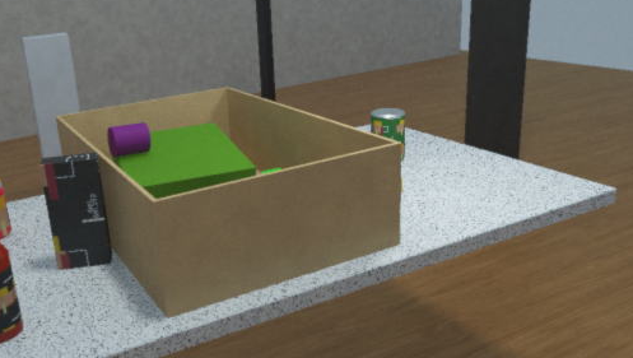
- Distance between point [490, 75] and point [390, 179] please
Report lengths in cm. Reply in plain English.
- Point [490, 75] and point [390, 179] sit about 187 centimeters from each other.
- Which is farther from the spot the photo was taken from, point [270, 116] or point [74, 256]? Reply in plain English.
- Of point [270, 116] and point [74, 256], the one with the larger depth is point [270, 116].
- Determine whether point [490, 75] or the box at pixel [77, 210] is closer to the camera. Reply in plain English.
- For point [490, 75] versus the box at pixel [77, 210], closer to the camera is the box at pixel [77, 210].
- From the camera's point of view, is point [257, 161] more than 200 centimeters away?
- No
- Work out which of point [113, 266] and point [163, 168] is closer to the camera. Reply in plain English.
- Measured from the camera, the closer of point [113, 266] and point [163, 168] is point [113, 266].
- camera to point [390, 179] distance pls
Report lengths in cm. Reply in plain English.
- Relative to the camera, point [390, 179] sits at a depth of 99 centimeters.
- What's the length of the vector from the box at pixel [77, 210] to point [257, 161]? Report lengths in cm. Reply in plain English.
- The distance from the box at pixel [77, 210] to point [257, 161] is 52 centimeters.
